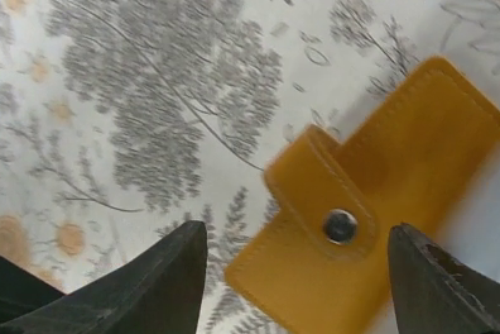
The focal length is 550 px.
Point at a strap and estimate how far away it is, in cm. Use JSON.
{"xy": [307, 180], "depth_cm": 15.9}
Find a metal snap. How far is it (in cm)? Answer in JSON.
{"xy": [340, 224], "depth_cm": 16.0}
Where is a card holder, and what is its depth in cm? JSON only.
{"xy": [385, 180], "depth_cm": 16.3}
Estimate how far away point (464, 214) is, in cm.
16.4
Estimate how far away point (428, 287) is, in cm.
10.4
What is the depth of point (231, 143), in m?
0.233
